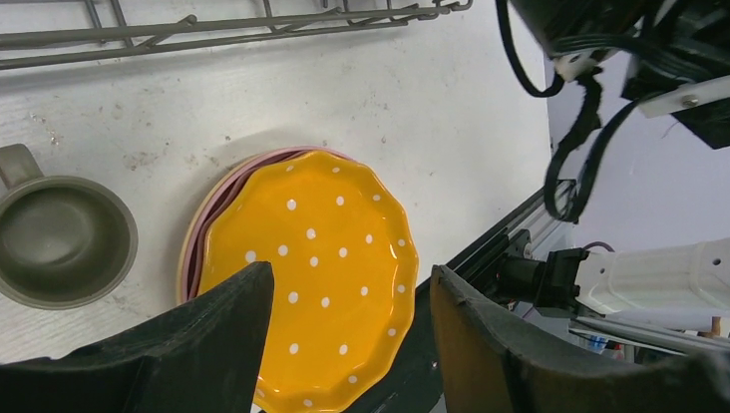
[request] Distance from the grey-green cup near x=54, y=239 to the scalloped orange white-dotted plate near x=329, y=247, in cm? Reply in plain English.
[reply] That's roughly 17.8 cm.
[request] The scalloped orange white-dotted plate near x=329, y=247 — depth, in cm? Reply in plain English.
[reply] About 34.0 cm.
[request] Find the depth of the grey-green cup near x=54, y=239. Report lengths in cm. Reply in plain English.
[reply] 24.3 cm.
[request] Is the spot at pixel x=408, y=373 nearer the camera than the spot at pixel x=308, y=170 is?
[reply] Nope.
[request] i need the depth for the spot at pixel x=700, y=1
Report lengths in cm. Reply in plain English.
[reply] That's 16.4 cm.
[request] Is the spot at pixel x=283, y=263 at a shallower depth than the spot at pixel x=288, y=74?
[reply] Yep.
